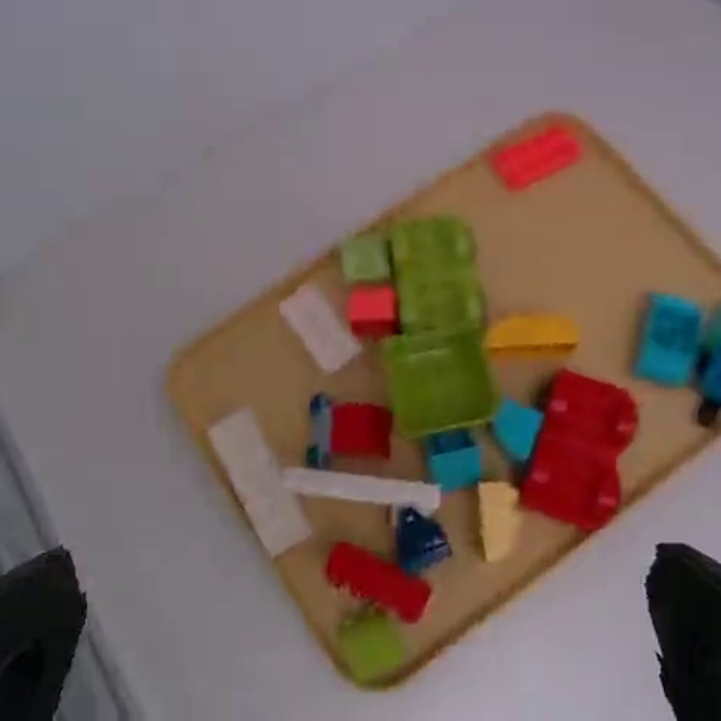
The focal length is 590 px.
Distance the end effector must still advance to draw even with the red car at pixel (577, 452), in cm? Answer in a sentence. The approach depth from the fingertips to the red car at pixel (577, 452) is about 24.2 cm.
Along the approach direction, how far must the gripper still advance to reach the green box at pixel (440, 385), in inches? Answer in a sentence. Depth-wise, along the approach, the green box at pixel (440, 385) lies in front of the fingers by 10.6 in.
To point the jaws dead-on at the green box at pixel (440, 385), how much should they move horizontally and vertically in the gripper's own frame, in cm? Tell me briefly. Shift 4.9 cm right and 10.7 cm down.
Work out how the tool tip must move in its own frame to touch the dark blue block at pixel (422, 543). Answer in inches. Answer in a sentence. Move the gripper 1.4 in right, 7.1 in down and 8.0 in forward.
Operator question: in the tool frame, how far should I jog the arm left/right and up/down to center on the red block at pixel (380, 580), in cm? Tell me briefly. Shift 0.9 cm right and 19.9 cm down.
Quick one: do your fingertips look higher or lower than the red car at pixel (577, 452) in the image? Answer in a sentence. The fingertips are lower in the image.
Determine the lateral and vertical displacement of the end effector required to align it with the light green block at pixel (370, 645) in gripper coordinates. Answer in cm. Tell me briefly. Move the gripper 0.3 cm right and 23.1 cm down.
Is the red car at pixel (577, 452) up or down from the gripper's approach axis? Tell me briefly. Move the gripper down.
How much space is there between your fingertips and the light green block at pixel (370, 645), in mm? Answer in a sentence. The light green block at pixel (370, 645) is located 287 mm from the end effector's fingertips.
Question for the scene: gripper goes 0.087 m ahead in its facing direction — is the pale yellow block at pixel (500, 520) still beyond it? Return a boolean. true
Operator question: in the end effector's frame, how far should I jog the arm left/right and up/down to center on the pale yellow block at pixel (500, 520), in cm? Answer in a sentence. It's 8.4 cm right and 17.2 cm down in the gripper's frame.
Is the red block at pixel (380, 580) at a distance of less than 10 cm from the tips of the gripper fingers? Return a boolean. false
